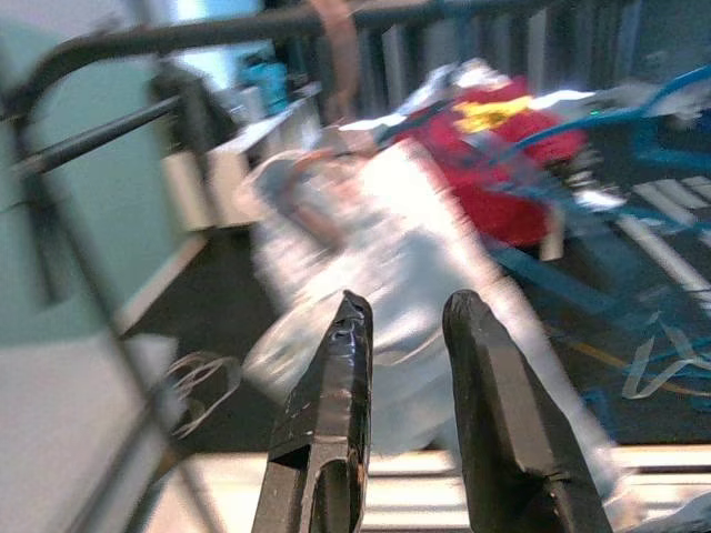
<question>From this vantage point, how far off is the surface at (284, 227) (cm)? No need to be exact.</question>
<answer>35</answer>
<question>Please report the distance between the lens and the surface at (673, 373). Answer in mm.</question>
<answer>1068</answer>
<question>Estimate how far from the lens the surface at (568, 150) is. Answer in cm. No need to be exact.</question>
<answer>126</answer>
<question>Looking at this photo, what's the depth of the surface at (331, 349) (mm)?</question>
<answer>81</answer>
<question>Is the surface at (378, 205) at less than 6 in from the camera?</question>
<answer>no</answer>
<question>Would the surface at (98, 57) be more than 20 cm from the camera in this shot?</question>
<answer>yes</answer>
